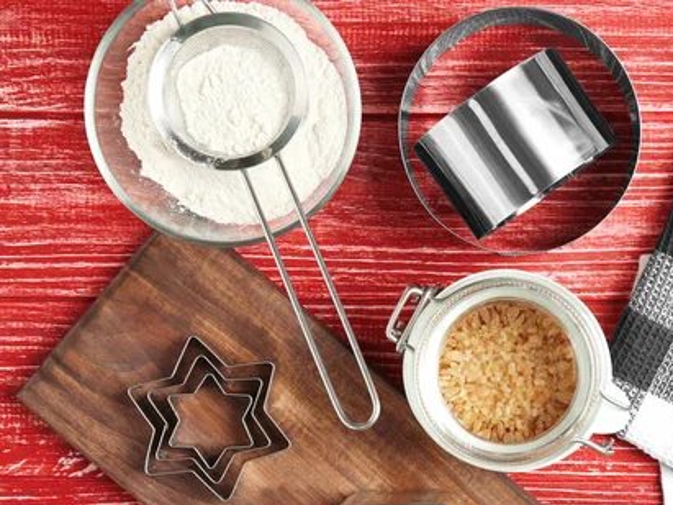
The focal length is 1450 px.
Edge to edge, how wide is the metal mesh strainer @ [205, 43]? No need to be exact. Somewhere near 7 cm.
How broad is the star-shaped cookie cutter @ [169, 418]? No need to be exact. My estimate is 7 cm.
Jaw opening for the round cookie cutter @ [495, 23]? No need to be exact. My estimate is 11 cm.
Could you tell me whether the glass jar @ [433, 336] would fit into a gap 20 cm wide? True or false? True
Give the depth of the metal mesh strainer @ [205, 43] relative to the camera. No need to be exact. Roughly 64 cm.
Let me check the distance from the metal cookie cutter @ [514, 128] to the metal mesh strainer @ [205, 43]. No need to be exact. ~14 cm
